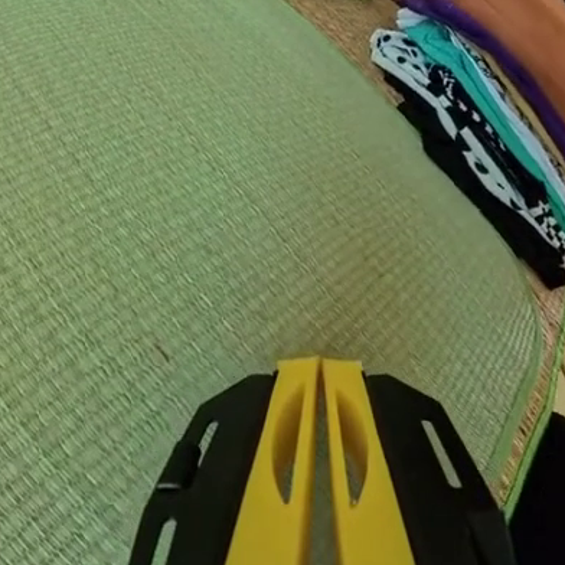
[INFO] point (167, 156) z-depth: 25.7 cm
[INFO] farther-by point (549, 183) vs point (214, 225): 18.5 cm
[INFO] point (167, 156) distance from point (549, 183): 43.3 cm
[INFO] est. distance point (88, 214) to point (214, 225): 7.3 cm
[INFO] point (446, 167) vs point (433, 290) nearer camera: point (433, 290)
